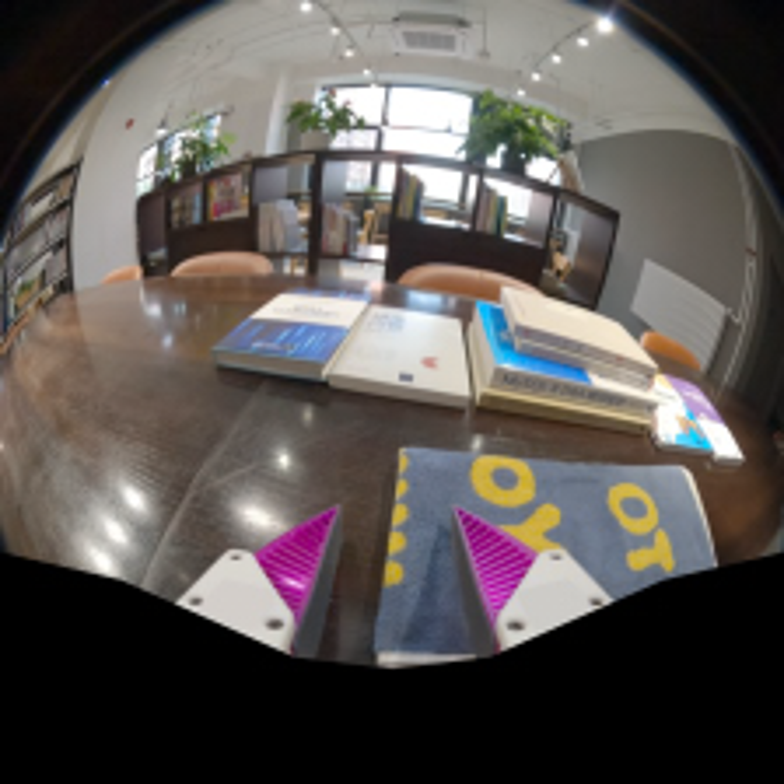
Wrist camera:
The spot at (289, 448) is 0.0 inches above the table.
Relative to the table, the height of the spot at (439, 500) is 0.9 inches.
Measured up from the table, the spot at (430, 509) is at 0.9 inches.
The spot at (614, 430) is 0.0 inches above the table.
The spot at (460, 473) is 0.8 inches above the table.
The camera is 7.7 inches above the table.
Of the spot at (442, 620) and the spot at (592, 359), the spot at (592, 359) is higher.
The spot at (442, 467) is 0.8 inches above the table.
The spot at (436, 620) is 0.9 inches above the table.
